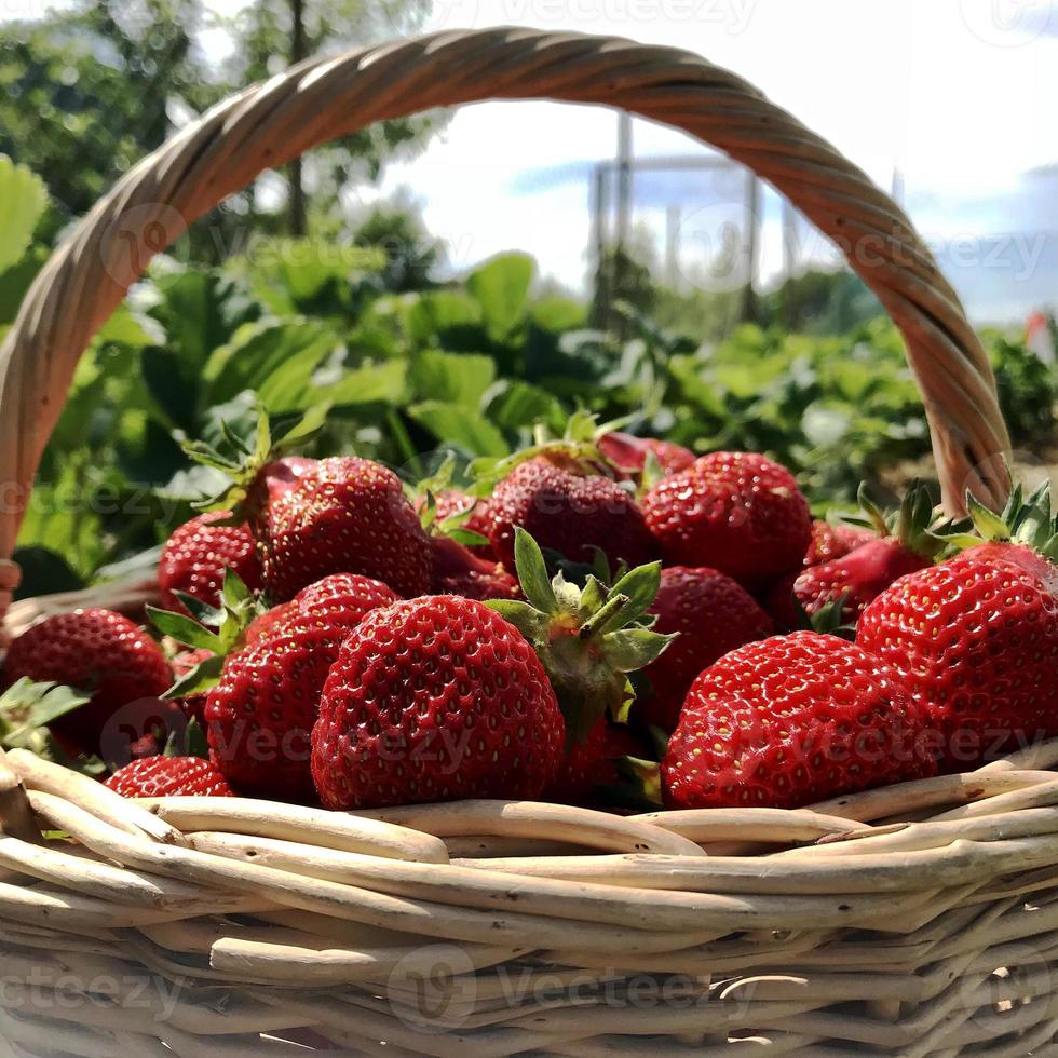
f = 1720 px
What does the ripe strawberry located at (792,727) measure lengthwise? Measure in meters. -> 0.041 meters
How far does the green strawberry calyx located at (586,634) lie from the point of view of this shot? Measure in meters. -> 0.285 meters
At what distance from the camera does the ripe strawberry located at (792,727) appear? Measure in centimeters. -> 27.1 centimeters
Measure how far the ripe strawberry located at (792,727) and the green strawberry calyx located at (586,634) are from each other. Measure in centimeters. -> 3.7 centimeters
